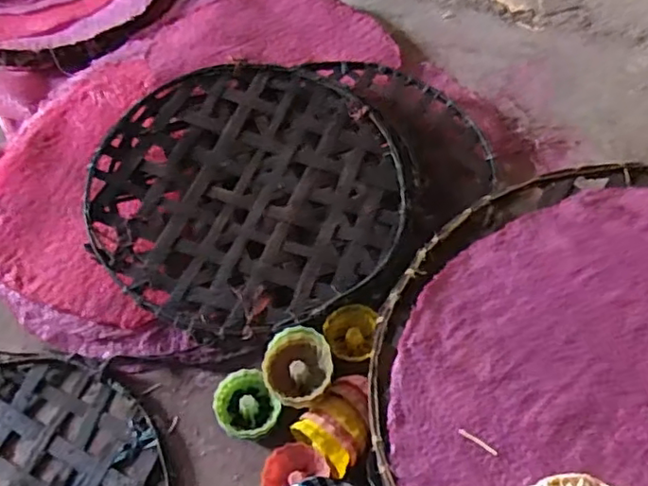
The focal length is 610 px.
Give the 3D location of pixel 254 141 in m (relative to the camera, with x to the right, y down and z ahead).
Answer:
(-0.085, -0.125, 0.748)

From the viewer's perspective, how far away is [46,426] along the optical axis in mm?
619

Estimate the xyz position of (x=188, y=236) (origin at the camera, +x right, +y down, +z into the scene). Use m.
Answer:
(-0.150, -0.007, 0.671)

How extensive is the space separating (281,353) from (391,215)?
22.2cm

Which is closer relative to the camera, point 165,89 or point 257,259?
point 257,259

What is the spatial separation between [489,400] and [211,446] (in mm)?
317

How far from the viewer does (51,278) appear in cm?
66.6

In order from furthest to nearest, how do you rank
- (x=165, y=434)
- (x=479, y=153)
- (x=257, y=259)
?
(x=479, y=153), (x=257, y=259), (x=165, y=434)

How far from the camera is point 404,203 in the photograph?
704mm

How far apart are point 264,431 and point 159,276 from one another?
0.204 m

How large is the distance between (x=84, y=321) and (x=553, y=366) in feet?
1.568

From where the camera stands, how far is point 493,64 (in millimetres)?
900

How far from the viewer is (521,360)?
0.406m

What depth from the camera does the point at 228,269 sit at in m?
0.662

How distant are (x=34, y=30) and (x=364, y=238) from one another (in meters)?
0.623

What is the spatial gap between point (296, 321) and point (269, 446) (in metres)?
0.123

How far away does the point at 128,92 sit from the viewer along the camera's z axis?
801 millimetres

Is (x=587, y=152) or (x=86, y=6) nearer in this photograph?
(x=587, y=152)

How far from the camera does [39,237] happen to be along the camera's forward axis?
70.4 centimetres

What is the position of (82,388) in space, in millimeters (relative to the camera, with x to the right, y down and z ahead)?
(-258, 155, 643)

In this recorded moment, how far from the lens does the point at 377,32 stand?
921 millimetres

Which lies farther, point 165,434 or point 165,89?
point 165,89

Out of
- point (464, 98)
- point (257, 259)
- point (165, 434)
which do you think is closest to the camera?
point (165, 434)
